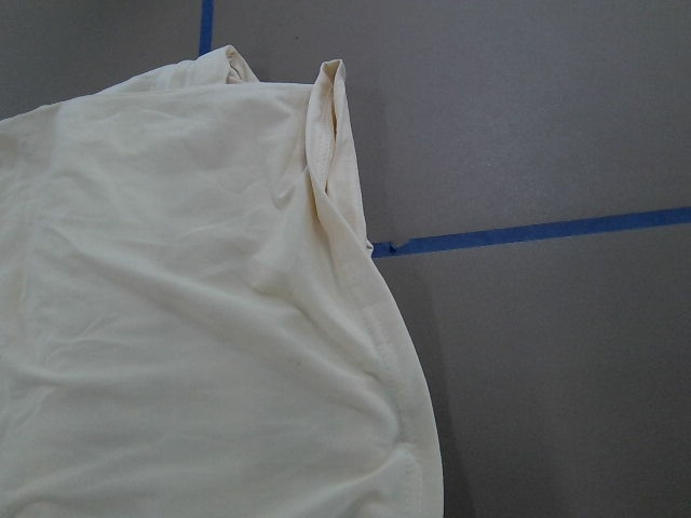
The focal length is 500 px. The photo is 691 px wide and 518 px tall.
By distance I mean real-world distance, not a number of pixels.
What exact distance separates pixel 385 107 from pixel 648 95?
17.0 cm

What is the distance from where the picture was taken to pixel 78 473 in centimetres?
26.0

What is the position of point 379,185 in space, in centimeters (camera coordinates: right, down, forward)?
(2.1, -4.8, 32.8)

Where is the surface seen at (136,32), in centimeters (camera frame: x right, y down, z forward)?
(-17.5, -18.7, 41.5)

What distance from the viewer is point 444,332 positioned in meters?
0.28

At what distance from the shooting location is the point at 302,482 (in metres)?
0.26

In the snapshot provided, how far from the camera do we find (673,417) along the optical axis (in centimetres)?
25.0

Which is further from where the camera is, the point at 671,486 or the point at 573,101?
the point at 573,101

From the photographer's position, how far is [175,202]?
0.34m

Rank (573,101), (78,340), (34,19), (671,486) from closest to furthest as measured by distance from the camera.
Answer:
(671,486) → (78,340) → (573,101) → (34,19)

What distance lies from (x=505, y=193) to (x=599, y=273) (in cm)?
7.2

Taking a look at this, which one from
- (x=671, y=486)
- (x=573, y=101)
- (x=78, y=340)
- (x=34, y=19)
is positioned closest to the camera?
(x=671, y=486)

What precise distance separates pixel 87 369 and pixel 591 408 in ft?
0.90

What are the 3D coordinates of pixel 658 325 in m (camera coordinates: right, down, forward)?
(0.167, 0.037, 0.268)

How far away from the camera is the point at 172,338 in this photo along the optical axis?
0.29m

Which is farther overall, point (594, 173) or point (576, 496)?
point (594, 173)

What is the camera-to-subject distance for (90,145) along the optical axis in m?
0.36

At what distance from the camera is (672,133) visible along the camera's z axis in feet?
1.02

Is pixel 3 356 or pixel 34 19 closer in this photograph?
pixel 3 356

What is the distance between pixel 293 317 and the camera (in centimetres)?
28.9

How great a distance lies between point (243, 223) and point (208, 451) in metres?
0.14

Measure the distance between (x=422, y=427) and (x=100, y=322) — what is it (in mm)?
197

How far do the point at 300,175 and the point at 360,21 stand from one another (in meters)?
0.14
